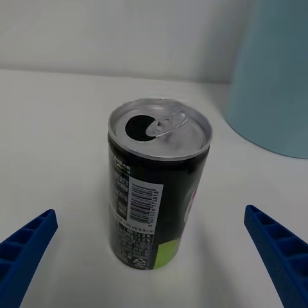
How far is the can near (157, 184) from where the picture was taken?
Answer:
Approx. 0.117 m.
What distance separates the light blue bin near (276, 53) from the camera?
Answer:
Approx. 0.236 m.
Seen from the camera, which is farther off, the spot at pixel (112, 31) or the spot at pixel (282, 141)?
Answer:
The spot at pixel (112, 31).
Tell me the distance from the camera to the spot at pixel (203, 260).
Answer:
Approx. 0.181 m.
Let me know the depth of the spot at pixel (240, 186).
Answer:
Approx. 0.245 m.
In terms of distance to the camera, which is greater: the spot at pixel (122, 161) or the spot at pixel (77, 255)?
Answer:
The spot at pixel (77, 255).
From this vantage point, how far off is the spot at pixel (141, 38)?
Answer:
Approx. 0.371 m.
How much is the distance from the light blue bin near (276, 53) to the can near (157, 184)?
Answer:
Approx. 0.199 m.
